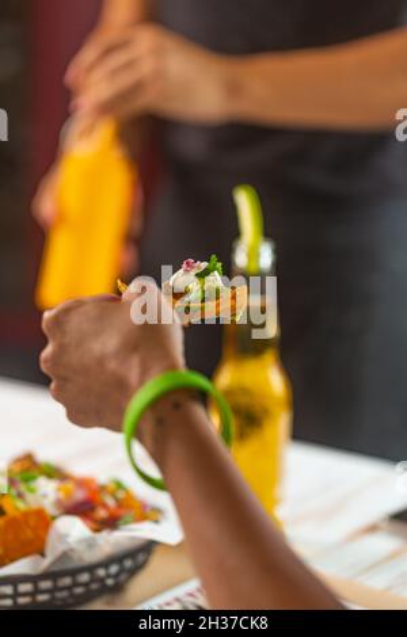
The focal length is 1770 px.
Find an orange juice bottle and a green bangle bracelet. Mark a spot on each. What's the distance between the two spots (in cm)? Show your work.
Orange juice bottle: at (258, 385), depth ~ 139.5 cm
Green bangle bracelet: at (158, 393), depth ~ 100.2 cm
Difference in the image plane ~ 7.0 cm
Depth difference = 139.5 - 100.2 = 39.3 cm
Total distance = sqrt(difference in the image plane**2 + depth difference**2) = sqrt(7.0**2 + 39.3**2) = 39.9 cm
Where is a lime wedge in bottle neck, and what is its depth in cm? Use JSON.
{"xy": [250, 225], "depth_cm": 136.0}
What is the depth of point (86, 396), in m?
1.05
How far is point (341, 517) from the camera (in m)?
1.45
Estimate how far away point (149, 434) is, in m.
1.01
